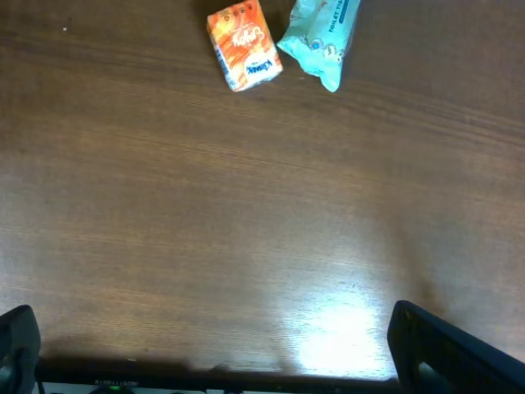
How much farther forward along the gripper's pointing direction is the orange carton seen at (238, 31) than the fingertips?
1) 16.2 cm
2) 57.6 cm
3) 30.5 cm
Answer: 3
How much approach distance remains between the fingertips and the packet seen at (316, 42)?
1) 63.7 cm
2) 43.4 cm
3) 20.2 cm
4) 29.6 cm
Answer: 4
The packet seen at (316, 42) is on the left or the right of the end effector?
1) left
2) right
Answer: 2
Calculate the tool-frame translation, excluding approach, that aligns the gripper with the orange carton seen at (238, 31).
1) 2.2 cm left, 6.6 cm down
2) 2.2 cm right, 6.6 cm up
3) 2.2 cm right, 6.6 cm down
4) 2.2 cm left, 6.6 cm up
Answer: 2
